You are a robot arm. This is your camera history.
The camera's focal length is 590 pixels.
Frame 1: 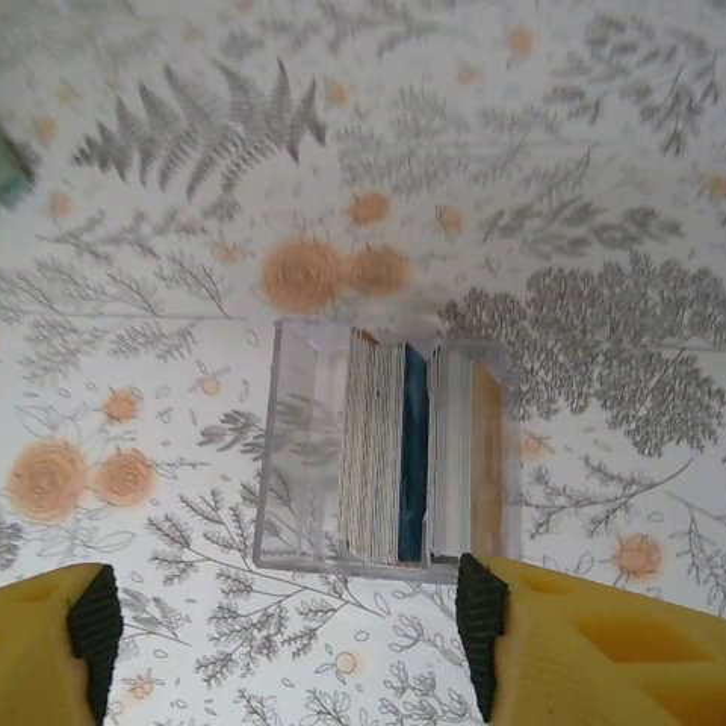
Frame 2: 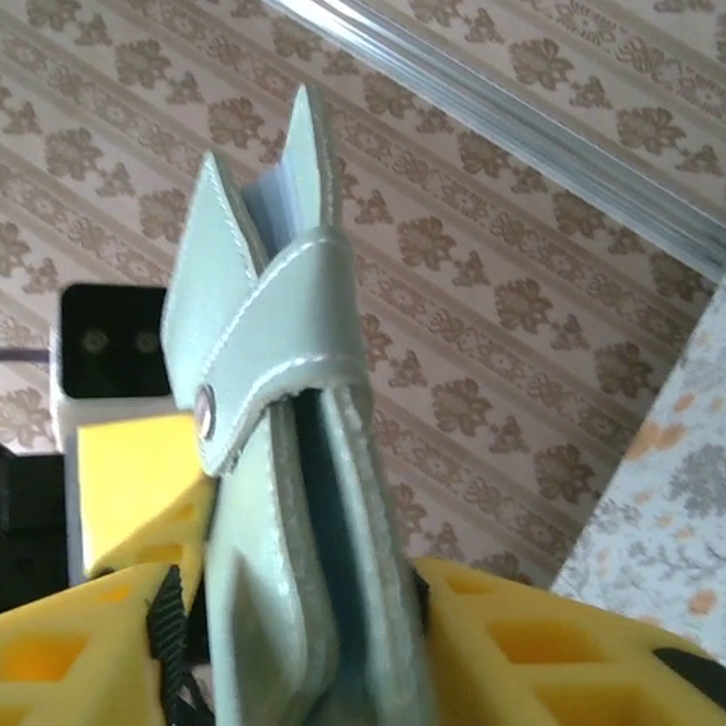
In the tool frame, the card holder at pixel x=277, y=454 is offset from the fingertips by 0.2cm to the left, 2.5cm up and 0.1cm forward.
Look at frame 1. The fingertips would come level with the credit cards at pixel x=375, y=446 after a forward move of 12.3cm.
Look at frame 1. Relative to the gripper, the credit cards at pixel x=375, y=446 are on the right.
